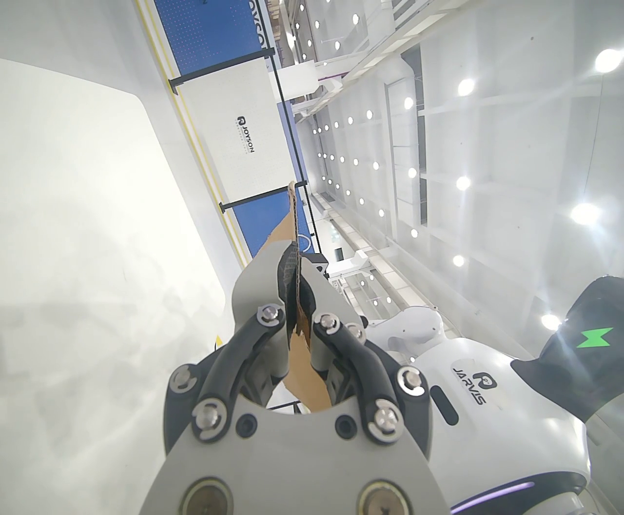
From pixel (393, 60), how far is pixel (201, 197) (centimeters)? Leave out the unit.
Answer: 520.4
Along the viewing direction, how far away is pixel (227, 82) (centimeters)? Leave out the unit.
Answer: 248.3
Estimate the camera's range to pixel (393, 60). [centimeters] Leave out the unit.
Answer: 472.6
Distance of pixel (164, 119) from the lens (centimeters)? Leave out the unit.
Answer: 209.6
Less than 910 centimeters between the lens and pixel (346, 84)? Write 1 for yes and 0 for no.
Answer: 1
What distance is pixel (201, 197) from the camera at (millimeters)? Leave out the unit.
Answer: 2561
